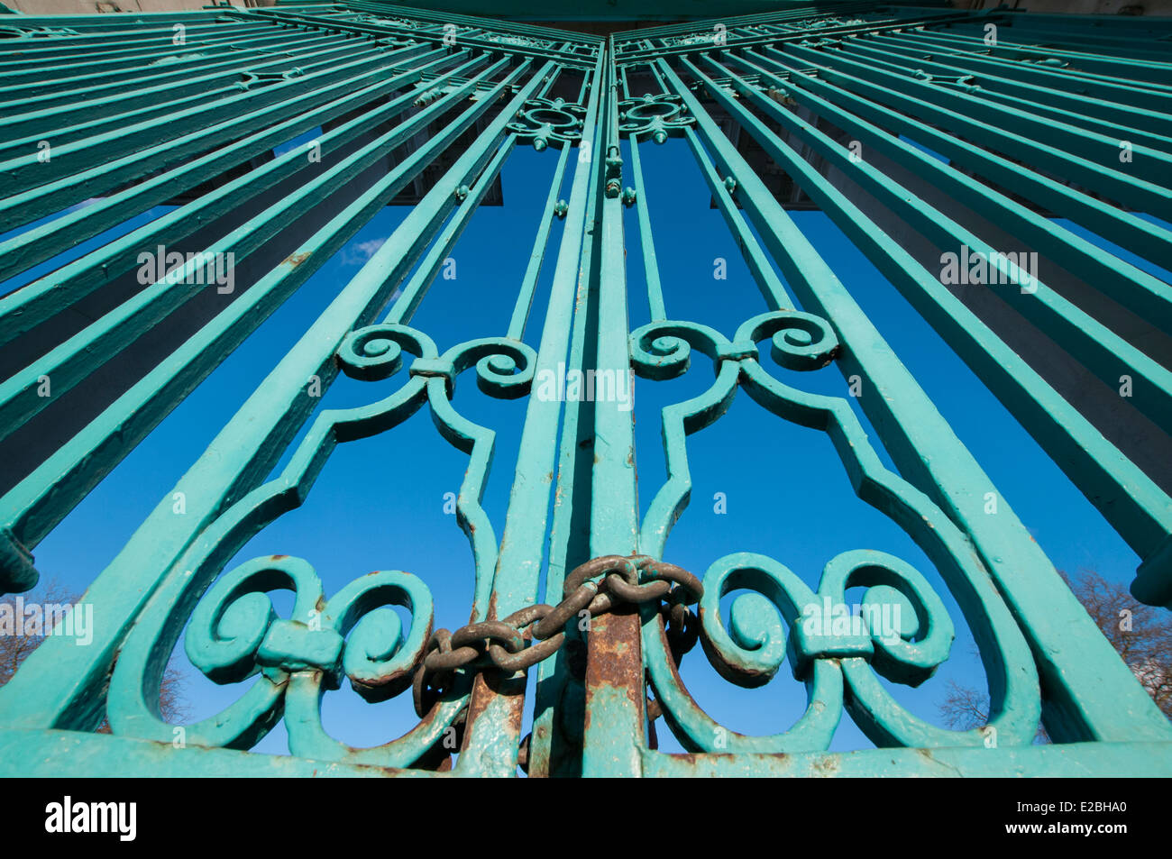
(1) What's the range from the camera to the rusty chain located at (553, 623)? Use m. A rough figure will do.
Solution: 0.42 m.
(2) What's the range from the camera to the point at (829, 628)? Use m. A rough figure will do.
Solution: 0.45 m.
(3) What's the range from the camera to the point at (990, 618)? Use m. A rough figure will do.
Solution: 0.46 m.
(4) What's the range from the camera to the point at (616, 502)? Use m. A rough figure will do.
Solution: 0.55 m.
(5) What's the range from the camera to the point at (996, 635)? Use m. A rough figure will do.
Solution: 0.45 m.
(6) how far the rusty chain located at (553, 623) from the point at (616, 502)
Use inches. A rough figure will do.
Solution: 6 in.
